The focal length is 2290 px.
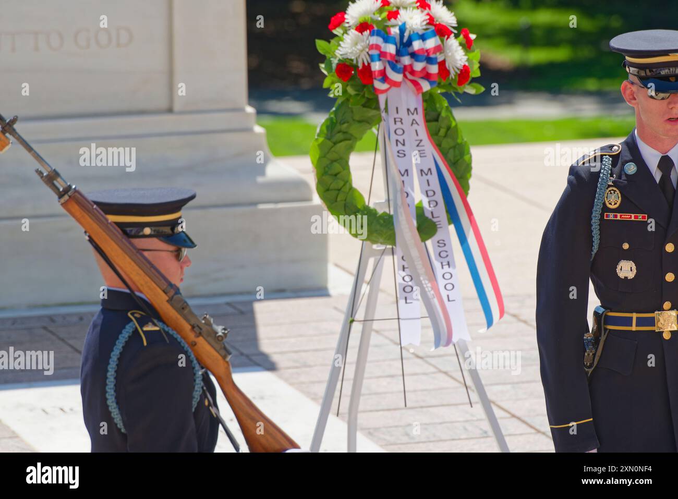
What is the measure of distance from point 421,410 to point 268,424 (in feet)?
18.2

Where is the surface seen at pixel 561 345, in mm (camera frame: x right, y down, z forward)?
(707, 304, 7254)

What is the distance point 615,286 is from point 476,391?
242 cm

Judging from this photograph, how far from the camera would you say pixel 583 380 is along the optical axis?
7270mm

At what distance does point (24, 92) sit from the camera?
15508 mm

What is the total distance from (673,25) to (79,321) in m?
38.7

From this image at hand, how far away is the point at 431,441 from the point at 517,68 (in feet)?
115

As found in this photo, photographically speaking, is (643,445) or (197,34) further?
(197,34)

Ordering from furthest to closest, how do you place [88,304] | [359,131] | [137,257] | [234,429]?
1. [88,304]
2. [234,429]
3. [359,131]
4. [137,257]

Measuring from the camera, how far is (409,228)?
9.60m

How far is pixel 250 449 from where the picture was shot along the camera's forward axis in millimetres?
6500

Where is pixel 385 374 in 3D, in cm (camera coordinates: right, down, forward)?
(27, 72, 1312)

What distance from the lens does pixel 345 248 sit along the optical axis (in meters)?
18.6

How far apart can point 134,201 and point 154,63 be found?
30.6ft

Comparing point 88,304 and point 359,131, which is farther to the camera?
point 88,304

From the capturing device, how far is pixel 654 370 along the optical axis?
730 cm

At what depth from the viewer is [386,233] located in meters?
9.79

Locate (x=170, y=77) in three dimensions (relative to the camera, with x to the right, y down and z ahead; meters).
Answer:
(-1.18, -1.20, 16.06)

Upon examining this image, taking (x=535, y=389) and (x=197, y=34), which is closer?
(x=535, y=389)

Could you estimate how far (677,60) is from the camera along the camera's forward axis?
7207 millimetres

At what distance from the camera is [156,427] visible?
6152 mm

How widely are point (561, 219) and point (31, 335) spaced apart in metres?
7.34

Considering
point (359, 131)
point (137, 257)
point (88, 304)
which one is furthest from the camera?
point (88, 304)
